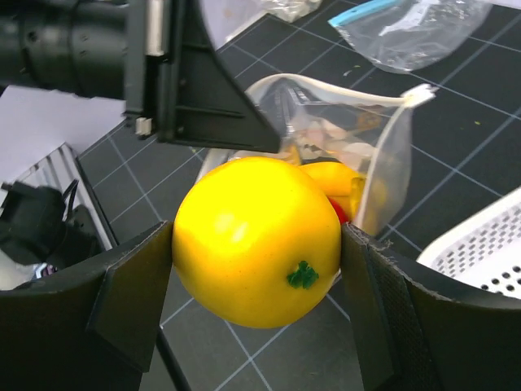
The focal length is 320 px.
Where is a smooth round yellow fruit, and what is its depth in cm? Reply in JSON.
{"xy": [256, 217], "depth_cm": 11.6}
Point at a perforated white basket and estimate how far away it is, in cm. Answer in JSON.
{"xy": [478, 252], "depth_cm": 29.3}
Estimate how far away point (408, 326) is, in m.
0.08
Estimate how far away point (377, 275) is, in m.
0.10
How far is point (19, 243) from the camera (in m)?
0.37
